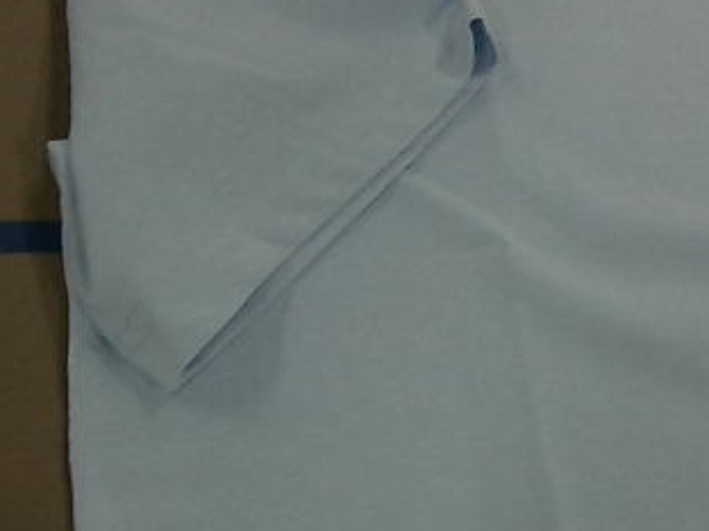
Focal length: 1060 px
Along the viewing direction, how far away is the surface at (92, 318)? The surface at (92, 318) sits about 29.3 cm away.
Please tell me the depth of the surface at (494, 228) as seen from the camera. The depth is 34.2 cm.
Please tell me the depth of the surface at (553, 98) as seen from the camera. 36.9 cm.
